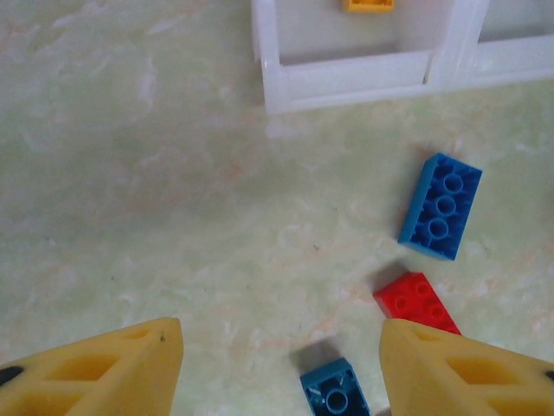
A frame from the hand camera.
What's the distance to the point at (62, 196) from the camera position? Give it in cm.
About 23.0 cm from the camera.
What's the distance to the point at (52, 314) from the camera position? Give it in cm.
About 21.9 cm from the camera.
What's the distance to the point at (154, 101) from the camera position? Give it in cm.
About 24.4 cm from the camera.
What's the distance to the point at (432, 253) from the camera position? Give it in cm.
About 22.0 cm from the camera.
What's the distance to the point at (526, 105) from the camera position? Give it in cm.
About 25.8 cm from the camera.
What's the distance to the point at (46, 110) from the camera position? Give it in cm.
About 23.9 cm from the camera.
